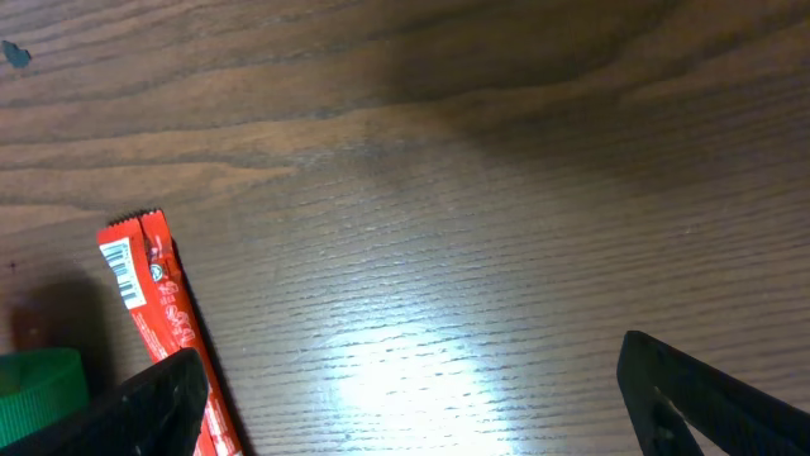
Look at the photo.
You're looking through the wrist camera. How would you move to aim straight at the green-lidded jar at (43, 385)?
15.5 centimeters to the left, 6.5 centimeters down

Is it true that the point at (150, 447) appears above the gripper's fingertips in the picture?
No

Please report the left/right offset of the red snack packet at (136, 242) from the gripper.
12.6 centimeters to the left

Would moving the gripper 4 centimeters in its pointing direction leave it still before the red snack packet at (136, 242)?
Yes

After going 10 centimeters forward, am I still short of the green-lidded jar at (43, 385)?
No

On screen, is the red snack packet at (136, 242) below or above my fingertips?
Above

